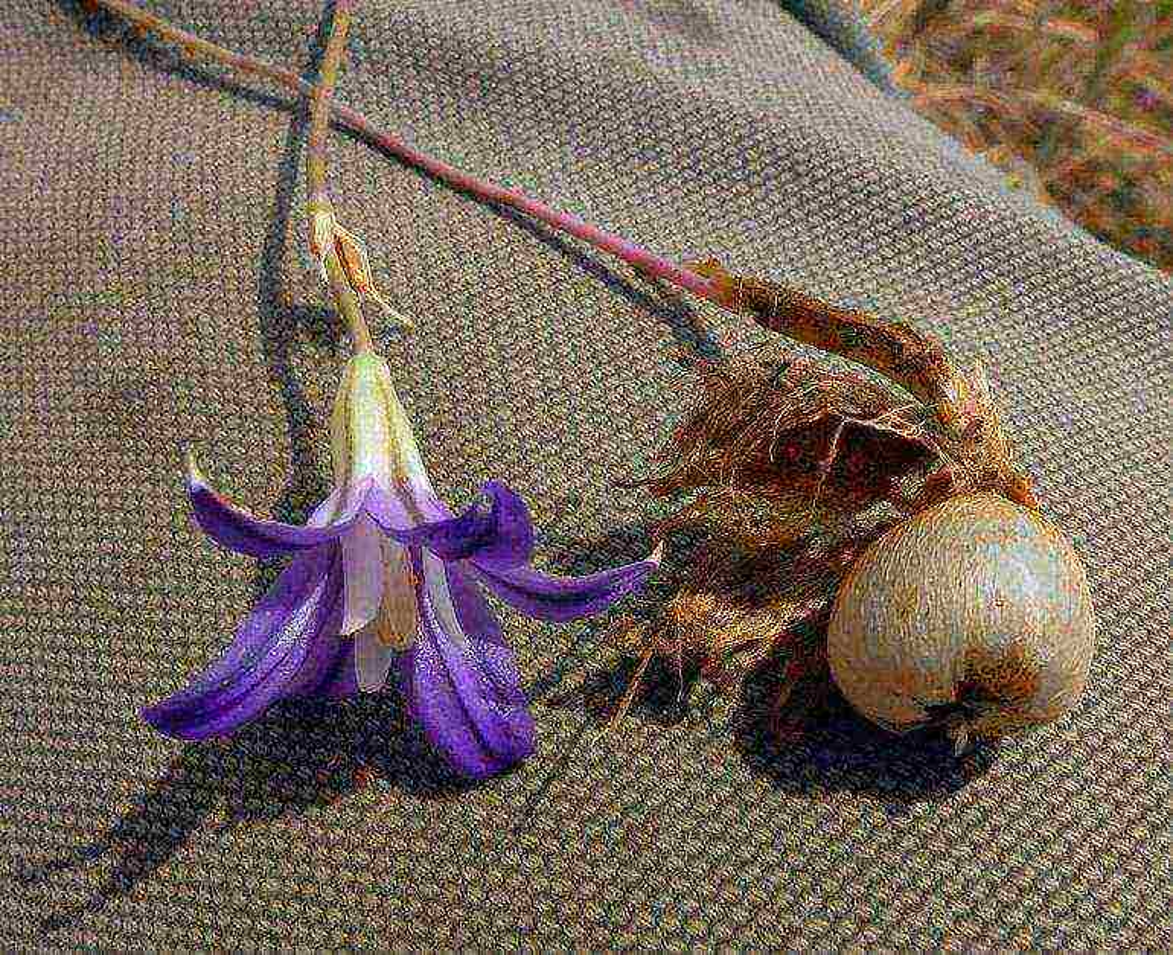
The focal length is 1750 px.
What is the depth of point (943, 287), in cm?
15.0
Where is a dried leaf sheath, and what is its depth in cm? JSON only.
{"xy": [844, 335], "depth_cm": 12.7}
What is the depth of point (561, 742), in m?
0.13
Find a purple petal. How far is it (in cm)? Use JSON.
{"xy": [466, 686], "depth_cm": 11.8}
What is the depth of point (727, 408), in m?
0.12
